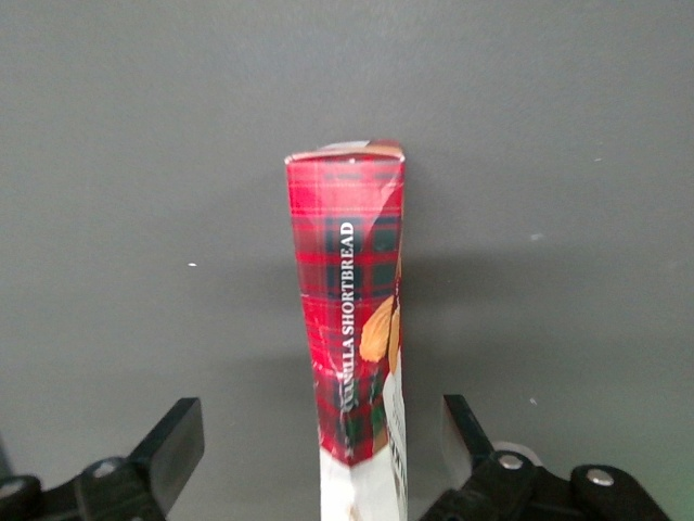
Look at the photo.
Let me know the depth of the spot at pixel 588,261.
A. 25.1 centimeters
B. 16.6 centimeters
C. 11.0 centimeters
A

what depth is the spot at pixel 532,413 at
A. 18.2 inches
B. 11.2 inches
B

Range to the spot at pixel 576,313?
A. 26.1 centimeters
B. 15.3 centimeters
A

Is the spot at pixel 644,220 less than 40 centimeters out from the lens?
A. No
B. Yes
B

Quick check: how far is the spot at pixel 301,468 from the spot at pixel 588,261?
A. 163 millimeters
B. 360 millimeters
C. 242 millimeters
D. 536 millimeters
C

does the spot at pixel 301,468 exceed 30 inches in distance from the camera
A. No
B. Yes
A

